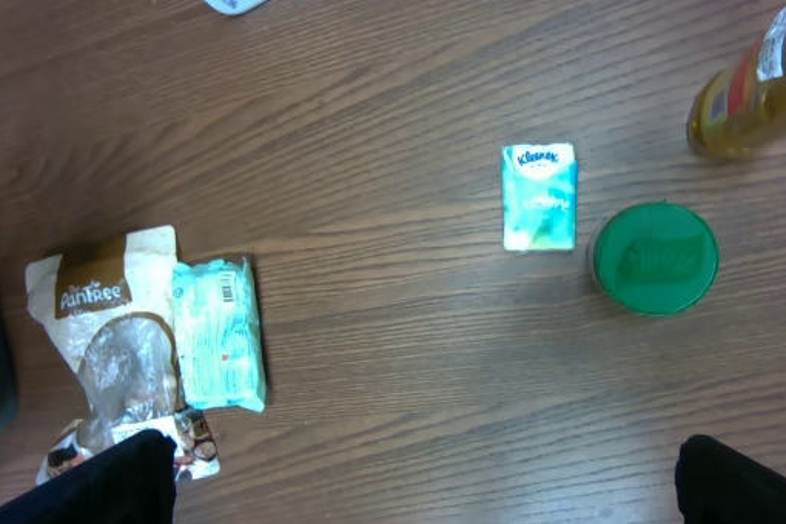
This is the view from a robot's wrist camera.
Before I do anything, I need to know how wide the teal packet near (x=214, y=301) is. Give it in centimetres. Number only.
7.4

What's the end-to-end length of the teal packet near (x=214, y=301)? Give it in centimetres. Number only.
12.2

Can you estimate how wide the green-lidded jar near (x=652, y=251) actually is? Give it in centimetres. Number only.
6.5

